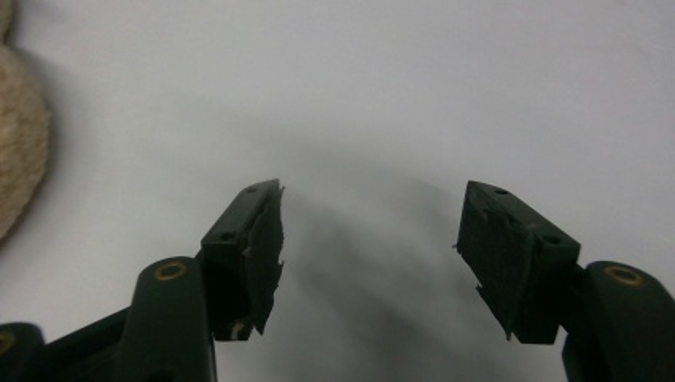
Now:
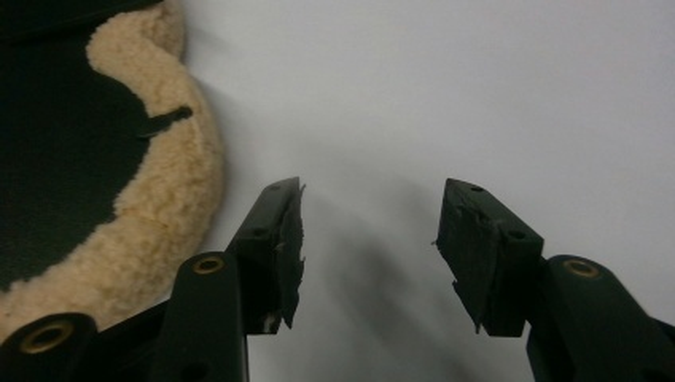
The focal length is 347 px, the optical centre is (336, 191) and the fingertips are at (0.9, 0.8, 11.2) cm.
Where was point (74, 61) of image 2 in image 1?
out of view
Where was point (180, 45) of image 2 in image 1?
[7, 16]
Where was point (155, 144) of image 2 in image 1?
out of view
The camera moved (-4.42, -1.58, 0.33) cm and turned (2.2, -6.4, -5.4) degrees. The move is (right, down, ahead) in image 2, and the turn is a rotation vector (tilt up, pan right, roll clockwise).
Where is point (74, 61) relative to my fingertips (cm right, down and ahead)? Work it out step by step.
In image 1: out of view, so can't triangulate
Depth by eye ≈ 14.5 cm
Right of the camera ≈ -11.1 cm
Down from the camera ≈ -5.5 cm
Offset = (right, down, depth) - fingertips = (-11.1, -5.5, 14.5) - (0.9, 0.8, 11.2) = (-12.0, -6.3, 3.3) cm
Would closing now pinch that exact spot? no
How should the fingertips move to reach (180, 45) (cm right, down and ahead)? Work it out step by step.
In image 1: (7, 16)
Lens distortion: small
Corrected for the turn = (7, 16) rotated by (-2.2, 6.4, 5.4) degrees = (94, 22)
Shift in x = 94 - 180 = -86 px
Pixels from centre = 94 - 336 = -242 px
Depth = (focal length * move right - pixels from centre * move ahead) / shift = (347 * (-4.42) - (-242) * 0.33) / (-86) = (-1533.74 - (-79.86)) / (-86) = -1453.88 / (-86) = 16.9 cm
Right of the camera = (x - centre x) * depth / focal length = (180 - 336) * 16.9 / 347 = -7.6 cm
Down from the camera = (y - centre y) * depth / focal length = (45 - 191) * 16.9 / 347 = -7.1 cm
Offset = (right, down, depth) - fingertips = (-7.6, -7.1, 16.9) - (0.9, 0.8, 11.2) = (-8.5, -7.9, 5.7) cm
Would closing now pinch that exact spot? no
